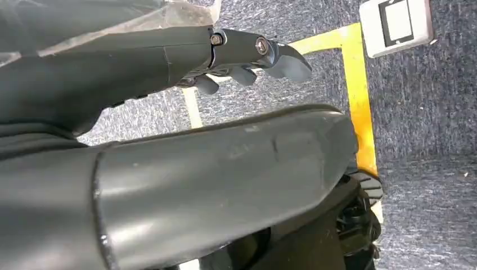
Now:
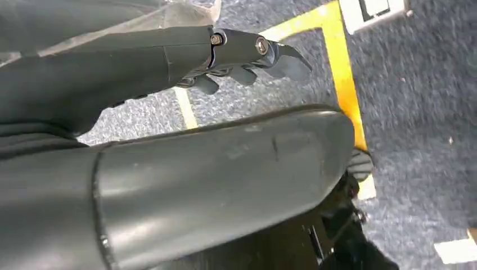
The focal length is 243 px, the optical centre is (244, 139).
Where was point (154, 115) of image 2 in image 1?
[162, 119]
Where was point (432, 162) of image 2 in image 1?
[444, 194]
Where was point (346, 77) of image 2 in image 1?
[362, 100]
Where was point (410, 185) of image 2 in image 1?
[420, 216]
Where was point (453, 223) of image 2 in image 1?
[462, 259]
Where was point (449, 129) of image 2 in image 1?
[465, 162]
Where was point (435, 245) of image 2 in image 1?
out of view
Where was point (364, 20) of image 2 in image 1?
[386, 45]
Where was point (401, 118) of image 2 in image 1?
[416, 147]
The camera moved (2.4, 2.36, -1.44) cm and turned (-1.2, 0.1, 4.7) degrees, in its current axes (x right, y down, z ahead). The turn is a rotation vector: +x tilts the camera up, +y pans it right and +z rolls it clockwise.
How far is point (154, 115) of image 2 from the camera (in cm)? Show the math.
Same point in image 1: (162, 119)
Lens distortion: small
With the camera's turn undone = (162, 119) rotated by (1.2, -0.1, -4.7) degrees = (160, 121)
Parallax in x = 160 − 154 = 6 px, too small to triangulate
Depth ≈ 87.2 cm
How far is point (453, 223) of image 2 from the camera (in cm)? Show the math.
Same point in image 1: (462, 259)
Lens distortion: small
With the camera's turn undone = (462, 259) rotated by (1.2, -0.1, -4.7) degrees = (468, 235)
Parallax in x = 468 − 453 = 15 px
Pixels from centre = 468 − 244 = 224 px
Depth = (focal length × move right − pixels from centre × move ahead) / parallax = (243 × 2.4 − 224 × (-1.44)) / 15 = (583.2 − (-322.56)) / 15 = 905.76 / 15 = 60.4 cm
